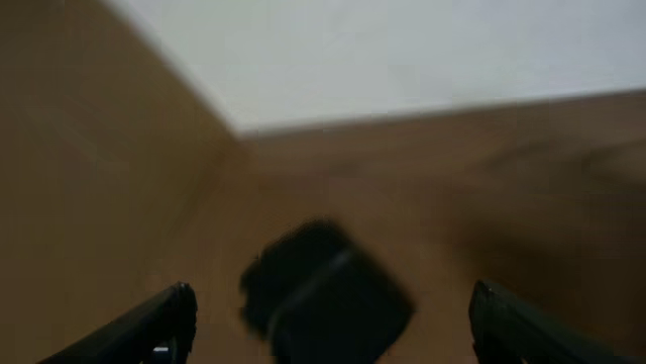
What's the depth to the spot at pixel column 554, row 144? A rough figure will do.
=> Close to 36cm.
depth of the spot at pixel column 25, row 145 relative to the spot at pixel column 303, row 300, how much more
A rough figure will do.
=> Around 8cm, I think.
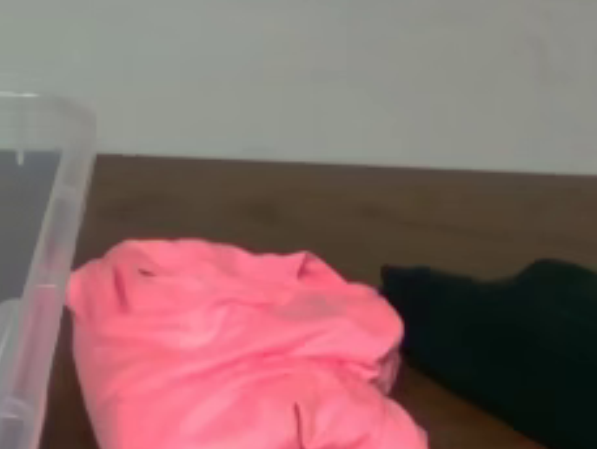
What's the depth to the spot at pixel column 149, row 231? A rough figure will do.
=> Close to 51cm.
